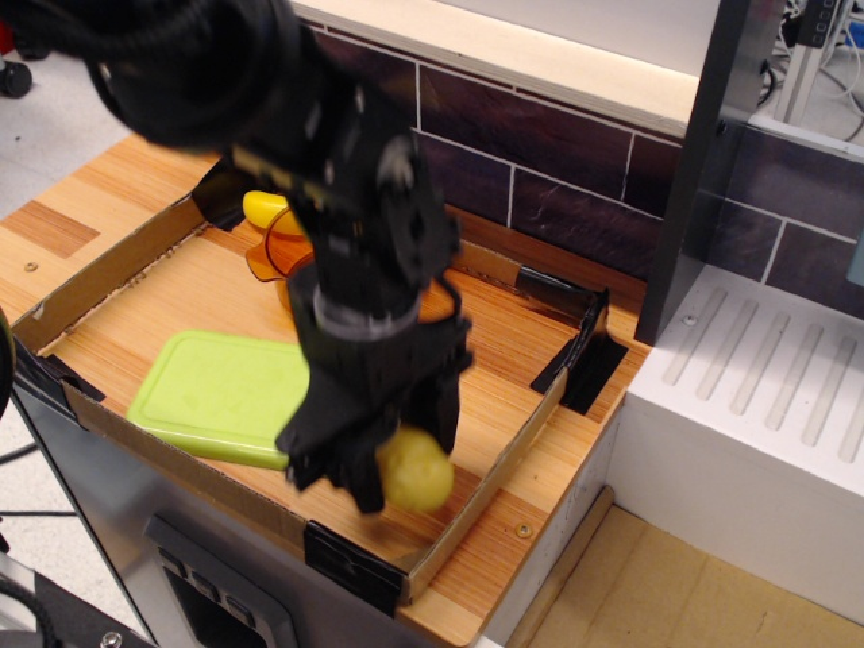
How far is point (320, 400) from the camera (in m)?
0.33
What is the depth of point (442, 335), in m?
0.35
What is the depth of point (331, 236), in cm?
27.9
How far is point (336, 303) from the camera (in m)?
0.30
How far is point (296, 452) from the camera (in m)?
0.31
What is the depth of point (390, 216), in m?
0.26
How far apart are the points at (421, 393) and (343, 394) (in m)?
0.04
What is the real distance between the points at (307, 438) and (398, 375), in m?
0.04
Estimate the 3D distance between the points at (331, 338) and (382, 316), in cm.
3.3
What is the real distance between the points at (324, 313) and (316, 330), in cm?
2.3
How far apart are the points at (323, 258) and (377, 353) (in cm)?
4.4
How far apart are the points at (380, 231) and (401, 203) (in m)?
0.02
